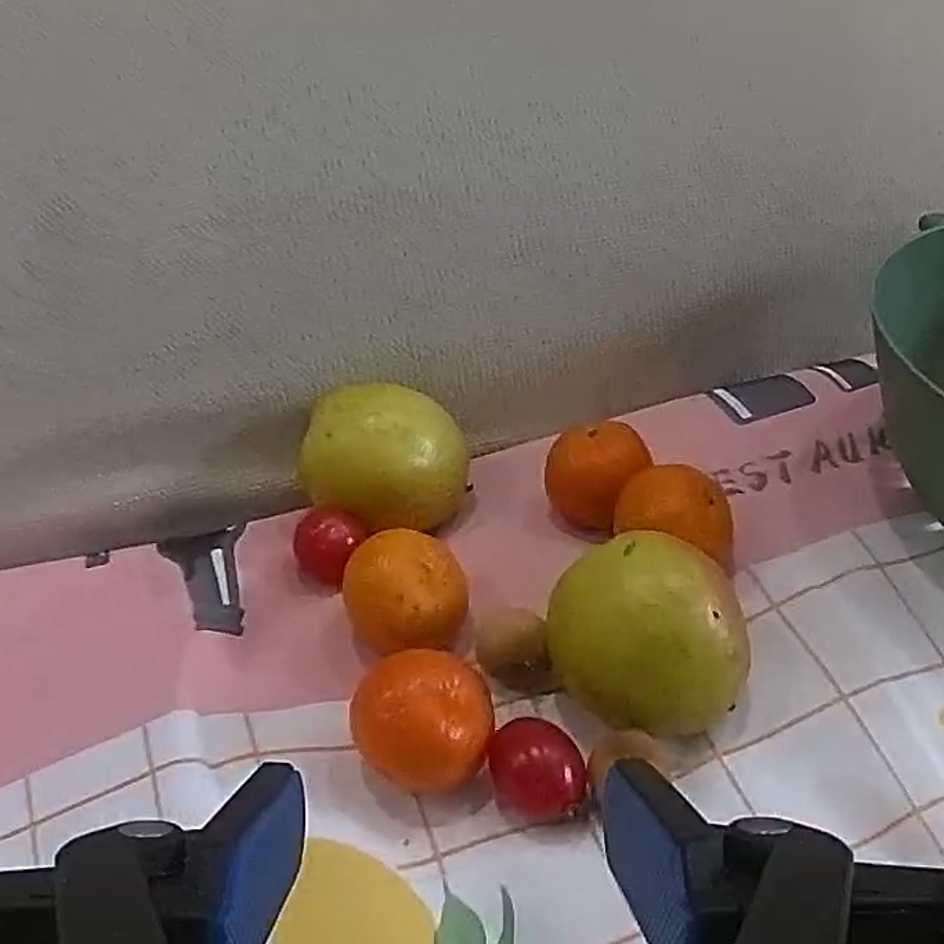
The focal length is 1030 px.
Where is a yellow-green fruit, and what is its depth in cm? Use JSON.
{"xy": [384, 456], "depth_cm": 41.5}
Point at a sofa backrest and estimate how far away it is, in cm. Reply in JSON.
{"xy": [239, 167], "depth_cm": 40.5}
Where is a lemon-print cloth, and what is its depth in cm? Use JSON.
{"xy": [845, 737], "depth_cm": 32.6}
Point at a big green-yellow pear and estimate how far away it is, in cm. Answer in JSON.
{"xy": [647, 632], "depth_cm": 31.9}
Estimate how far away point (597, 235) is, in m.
0.448
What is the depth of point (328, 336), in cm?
43.8
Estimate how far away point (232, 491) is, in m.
0.455
